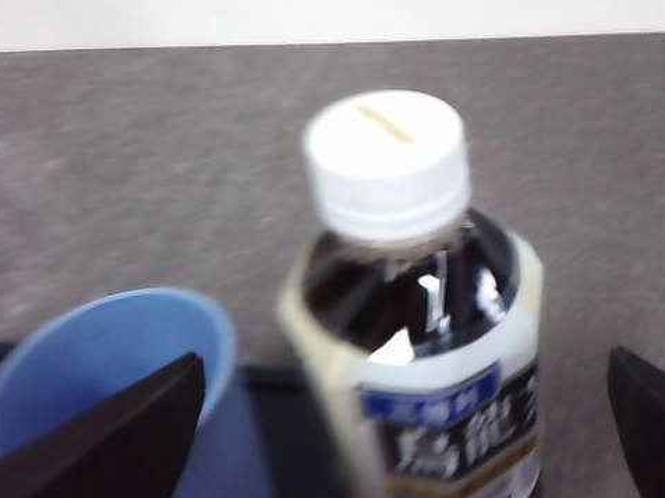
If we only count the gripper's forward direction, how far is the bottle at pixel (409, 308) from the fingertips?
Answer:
0.006 m
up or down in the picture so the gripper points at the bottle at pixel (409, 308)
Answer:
Up
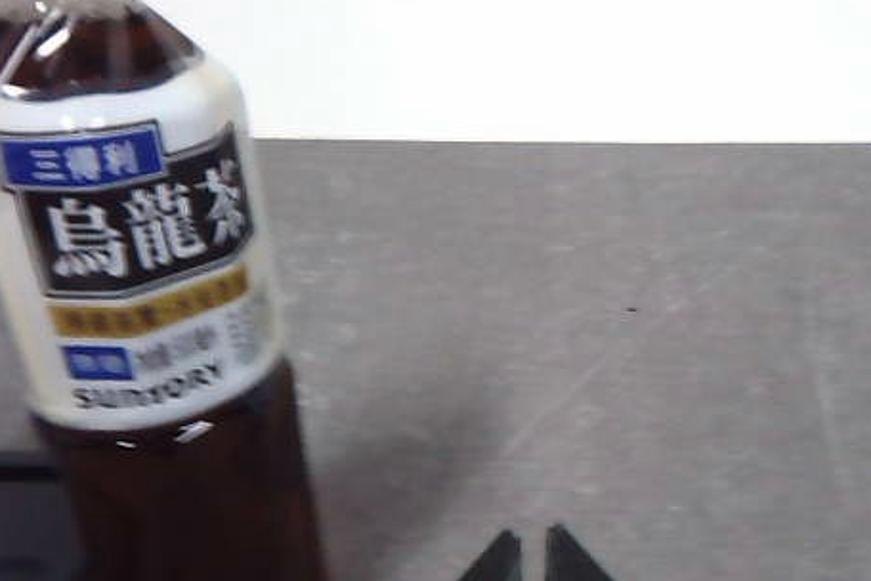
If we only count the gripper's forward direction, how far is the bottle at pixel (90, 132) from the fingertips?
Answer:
0.063 m
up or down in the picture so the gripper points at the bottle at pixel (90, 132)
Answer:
Up
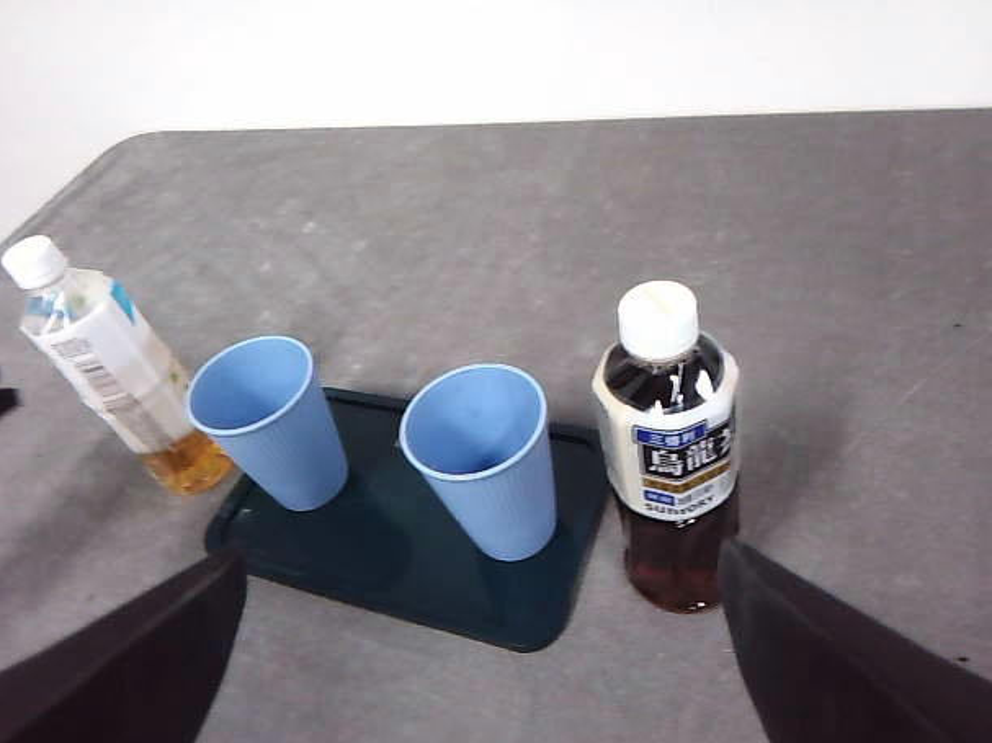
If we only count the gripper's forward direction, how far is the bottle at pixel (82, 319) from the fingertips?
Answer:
0.326 m
